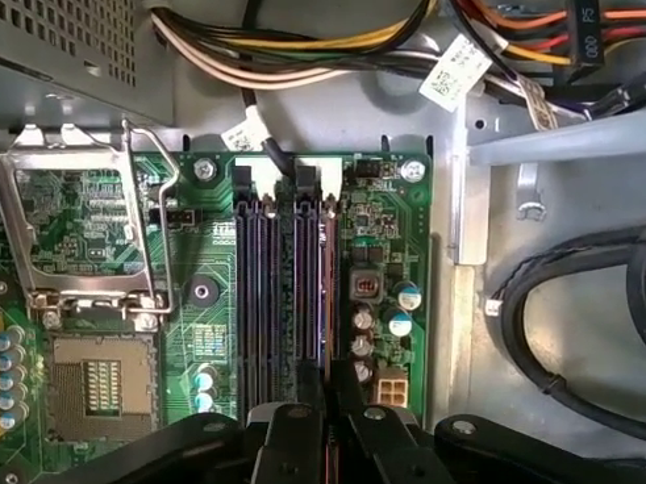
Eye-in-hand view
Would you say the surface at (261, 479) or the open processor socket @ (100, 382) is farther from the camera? the open processor socket @ (100, 382)
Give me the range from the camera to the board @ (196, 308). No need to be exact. roughly 18 cm
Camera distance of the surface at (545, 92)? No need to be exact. roughly 16 cm
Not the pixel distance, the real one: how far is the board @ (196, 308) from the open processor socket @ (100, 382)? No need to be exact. roughly 5 cm
